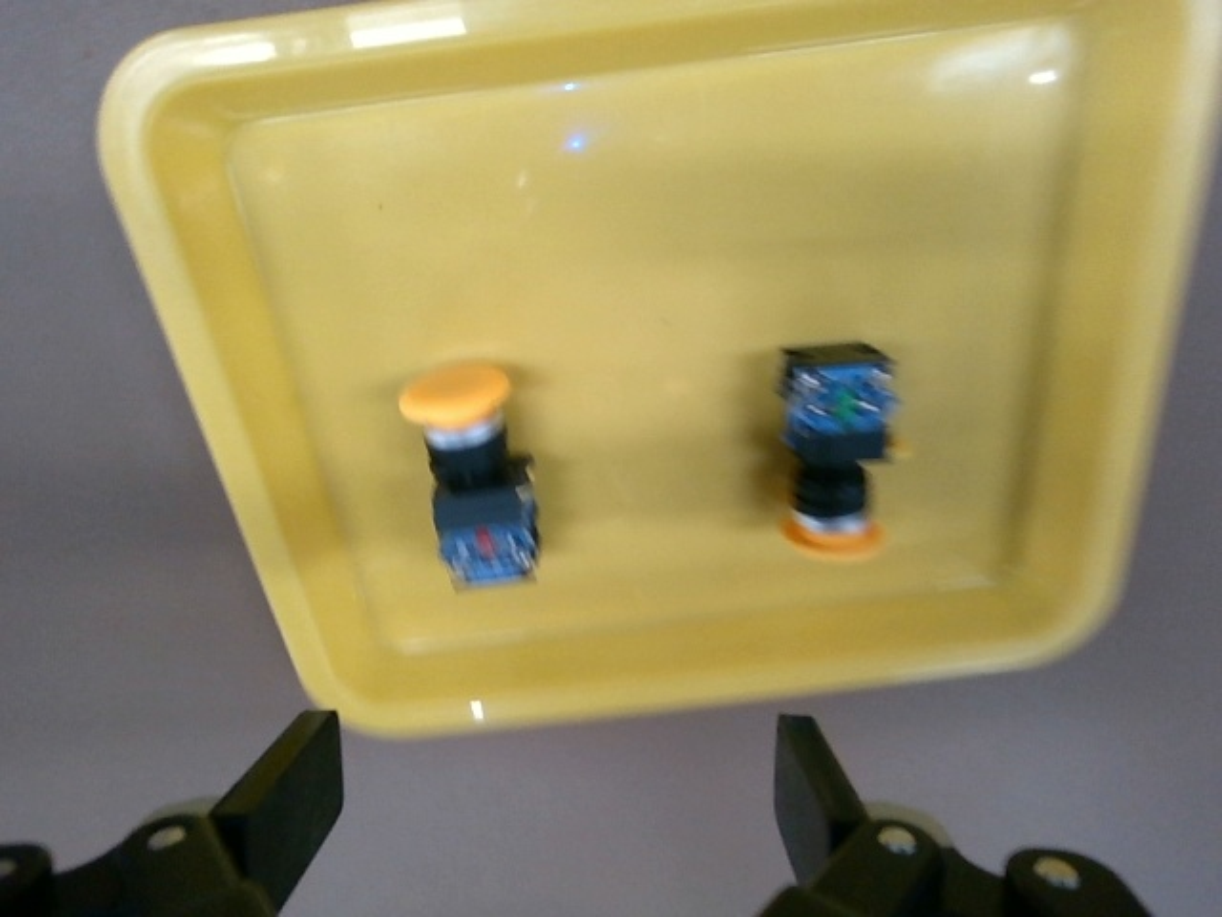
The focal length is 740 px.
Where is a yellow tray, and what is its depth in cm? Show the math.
Location: (648, 249)
Endpoints: (180, 368), (1165, 368)
Apparent size = 1165 − 180 = 985 px
Real size ≈ 33.9 cm
Depth = focal length × real size ÷ apparent size = 740 × 33.9 ÷ 985 = 25.5 cm
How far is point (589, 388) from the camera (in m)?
0.285
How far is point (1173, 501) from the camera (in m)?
0.313
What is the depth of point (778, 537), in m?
0.316
